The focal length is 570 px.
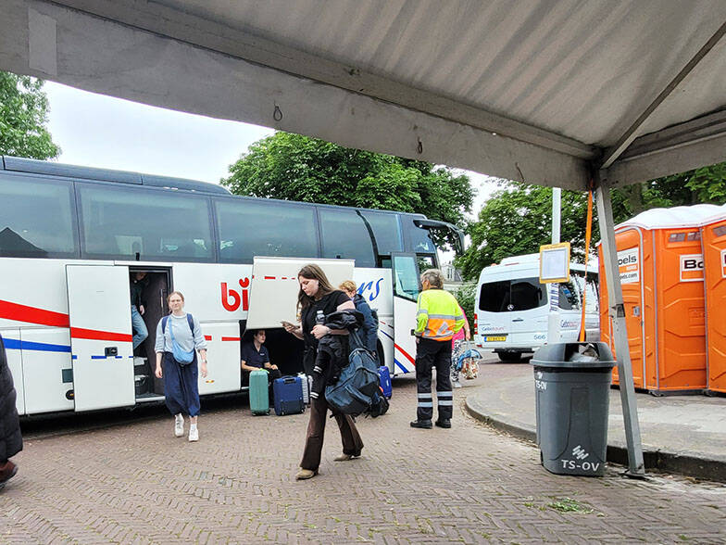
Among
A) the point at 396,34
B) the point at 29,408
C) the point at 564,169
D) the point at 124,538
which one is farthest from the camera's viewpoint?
the point at 29,408

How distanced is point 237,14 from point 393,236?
9.50m

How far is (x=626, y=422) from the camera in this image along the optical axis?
482cm

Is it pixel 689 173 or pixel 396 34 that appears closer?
pixel 396 34

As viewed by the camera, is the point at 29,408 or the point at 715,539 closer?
the point at 715,539

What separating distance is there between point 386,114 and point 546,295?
14.7 meters

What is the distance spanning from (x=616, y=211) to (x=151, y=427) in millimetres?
17025

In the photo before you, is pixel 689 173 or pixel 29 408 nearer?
pixel 29 408

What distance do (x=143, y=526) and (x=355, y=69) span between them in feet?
11.4

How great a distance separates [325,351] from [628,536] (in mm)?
2698

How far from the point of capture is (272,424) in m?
8.38

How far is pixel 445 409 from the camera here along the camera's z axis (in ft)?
24.2

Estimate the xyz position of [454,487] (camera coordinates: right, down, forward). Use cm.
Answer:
(75, 178, 471)

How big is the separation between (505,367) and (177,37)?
15.5 metres

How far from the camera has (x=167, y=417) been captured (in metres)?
9.43

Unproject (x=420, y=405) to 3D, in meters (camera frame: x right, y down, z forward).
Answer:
(0.75, 1.72, 7.40)

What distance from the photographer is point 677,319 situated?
822 cm

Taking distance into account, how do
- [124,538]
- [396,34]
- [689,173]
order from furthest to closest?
[689,173] → [124,538] → [396,34]

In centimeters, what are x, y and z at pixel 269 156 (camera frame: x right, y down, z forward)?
(-398, -492, 2399)

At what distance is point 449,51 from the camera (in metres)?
3.23

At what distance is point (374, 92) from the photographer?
3.37 meters

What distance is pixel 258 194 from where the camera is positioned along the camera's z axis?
80.4ft

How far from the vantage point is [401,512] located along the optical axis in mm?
4139
